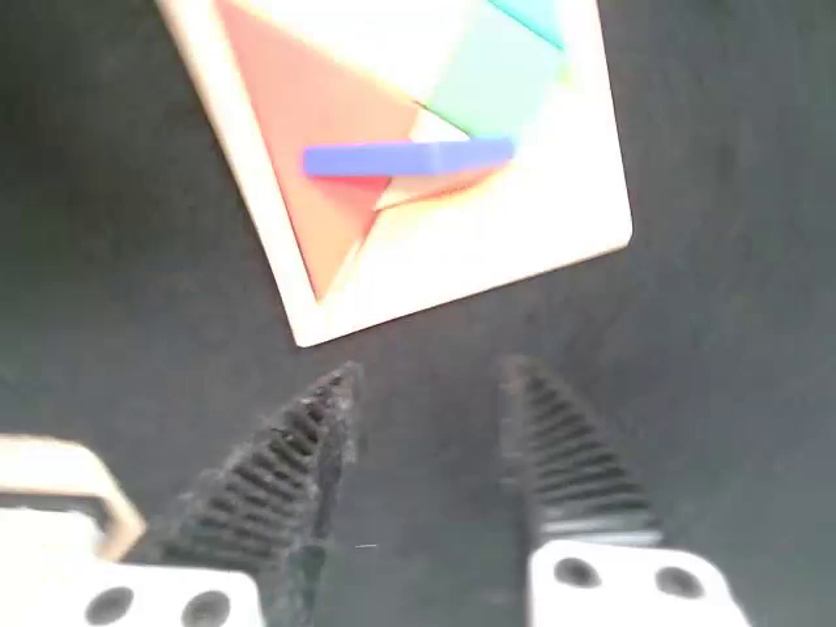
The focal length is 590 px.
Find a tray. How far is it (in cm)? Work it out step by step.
Location: (280, 247)
Opposite edges: (232, 174), (605, 56)
Size in pixels = √((605 - 232)² + (174 - 56)²) = 391 px
Real size ≈ 12.5 cm
Depth = focal length × real size / size in pixels = 590 × 12.5 / 391 = 18.9 cm
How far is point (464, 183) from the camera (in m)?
0.195
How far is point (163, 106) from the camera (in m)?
0.173
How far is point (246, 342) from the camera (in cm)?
19.6
